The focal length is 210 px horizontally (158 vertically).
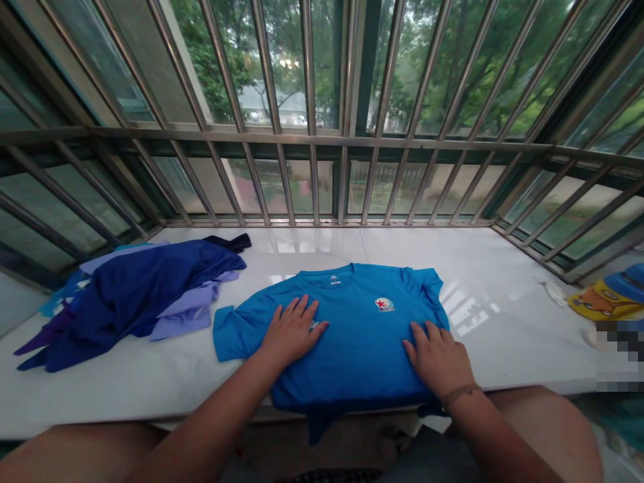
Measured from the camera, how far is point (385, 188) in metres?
5.45

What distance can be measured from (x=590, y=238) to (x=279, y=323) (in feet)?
3.43

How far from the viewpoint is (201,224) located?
0.91 metres

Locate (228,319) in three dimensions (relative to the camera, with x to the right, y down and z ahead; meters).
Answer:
(-0.213, 0.240, 0.531)

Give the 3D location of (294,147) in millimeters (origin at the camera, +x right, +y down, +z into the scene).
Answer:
(-89, -413, 694)

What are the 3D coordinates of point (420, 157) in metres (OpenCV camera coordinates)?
(0.364, -0.410, 0.709)

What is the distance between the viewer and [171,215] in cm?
90.8

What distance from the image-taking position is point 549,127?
0.61m

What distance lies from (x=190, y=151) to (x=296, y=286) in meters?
0.66

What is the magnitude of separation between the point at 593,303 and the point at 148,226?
4.866 feet

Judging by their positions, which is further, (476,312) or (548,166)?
(476,312)

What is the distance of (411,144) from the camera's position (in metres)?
0.60

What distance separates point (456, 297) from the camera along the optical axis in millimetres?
1194

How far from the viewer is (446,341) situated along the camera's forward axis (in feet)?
1.34

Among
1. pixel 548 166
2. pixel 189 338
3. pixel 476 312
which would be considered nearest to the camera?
pixel 189 338

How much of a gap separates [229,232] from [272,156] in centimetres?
42.1

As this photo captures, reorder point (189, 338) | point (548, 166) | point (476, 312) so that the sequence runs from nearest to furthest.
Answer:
point (189, 338) < point (548, 166) < point (476, 312)

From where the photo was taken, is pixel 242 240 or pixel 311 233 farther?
pixel 311 233

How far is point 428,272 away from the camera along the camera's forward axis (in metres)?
0.63

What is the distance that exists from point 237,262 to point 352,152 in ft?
2.03

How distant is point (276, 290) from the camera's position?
606mm

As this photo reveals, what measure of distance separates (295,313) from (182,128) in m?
0.76
